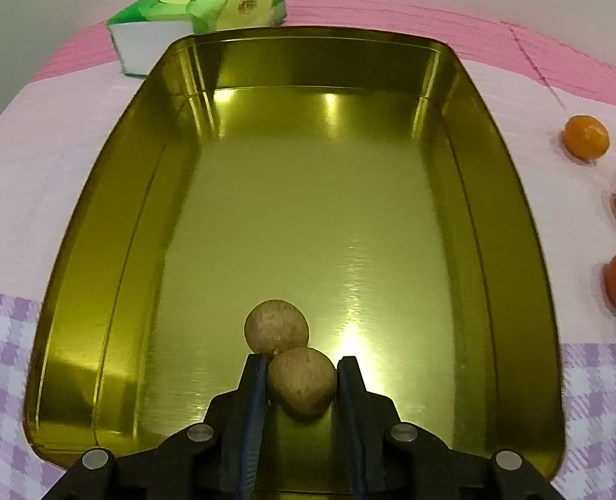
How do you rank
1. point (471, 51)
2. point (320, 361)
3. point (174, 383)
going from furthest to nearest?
point (471, 51)
point (174, 383)
point (320, 361)

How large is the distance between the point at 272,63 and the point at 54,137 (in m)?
0.183

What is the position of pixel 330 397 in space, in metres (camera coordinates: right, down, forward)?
(0.008, 0.048, 0.108)

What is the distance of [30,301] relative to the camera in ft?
0.486

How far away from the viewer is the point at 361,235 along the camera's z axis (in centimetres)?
16.7

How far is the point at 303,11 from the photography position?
1.013 ft

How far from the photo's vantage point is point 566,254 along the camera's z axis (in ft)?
0.534

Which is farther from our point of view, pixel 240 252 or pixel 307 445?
pixel 240 252

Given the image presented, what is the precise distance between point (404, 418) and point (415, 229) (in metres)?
0.090

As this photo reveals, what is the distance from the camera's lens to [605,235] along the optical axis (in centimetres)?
17.1

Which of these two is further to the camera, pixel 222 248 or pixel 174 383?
pixel 222 248

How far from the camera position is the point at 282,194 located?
0.585ft

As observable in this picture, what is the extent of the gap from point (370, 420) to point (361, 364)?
0.183 ft

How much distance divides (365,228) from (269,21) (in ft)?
0.755

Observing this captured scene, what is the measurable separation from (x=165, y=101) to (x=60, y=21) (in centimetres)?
41.0

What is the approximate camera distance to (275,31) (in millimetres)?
188

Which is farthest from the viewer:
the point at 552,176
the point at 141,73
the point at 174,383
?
the point at 141,73

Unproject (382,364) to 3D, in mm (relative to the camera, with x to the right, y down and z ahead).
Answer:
(31, 47, 137)

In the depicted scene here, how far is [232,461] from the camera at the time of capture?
67mm

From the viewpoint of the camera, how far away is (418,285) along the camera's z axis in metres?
0.154

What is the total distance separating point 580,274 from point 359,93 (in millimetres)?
181

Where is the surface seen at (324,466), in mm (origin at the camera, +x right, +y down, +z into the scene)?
(7, 80, 113)
